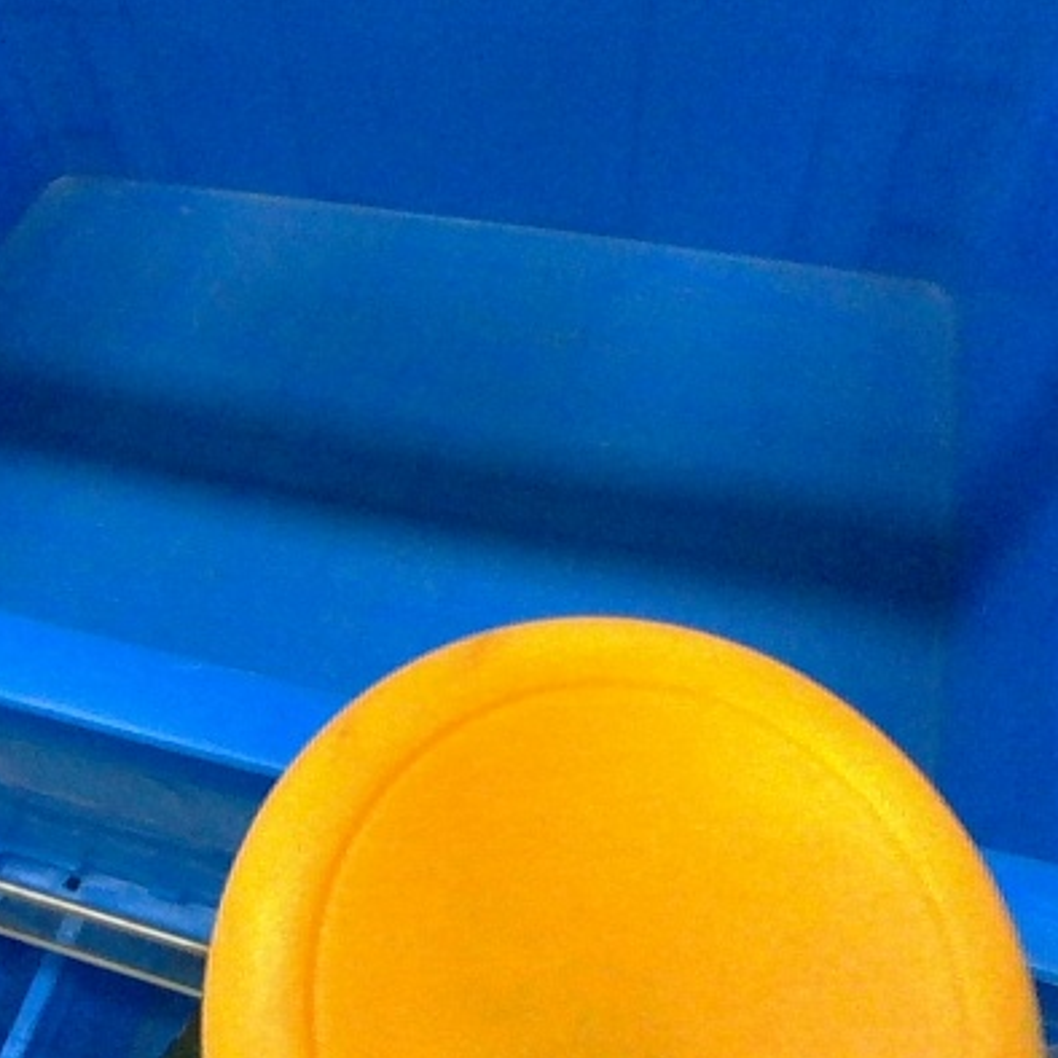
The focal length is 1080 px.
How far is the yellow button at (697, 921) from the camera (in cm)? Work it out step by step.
Real size ≈ 5.2 cm
Edge pixels: (218, 921), (1011, 921)
Size in pixels = 1011 − 218 = 793 px
Depth = focal length × real size / size in pixels = 1080 × 5.2 / 793 = 7.1 cm
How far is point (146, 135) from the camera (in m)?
0.474
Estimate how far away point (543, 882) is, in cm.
7.1
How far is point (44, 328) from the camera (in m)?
0.453
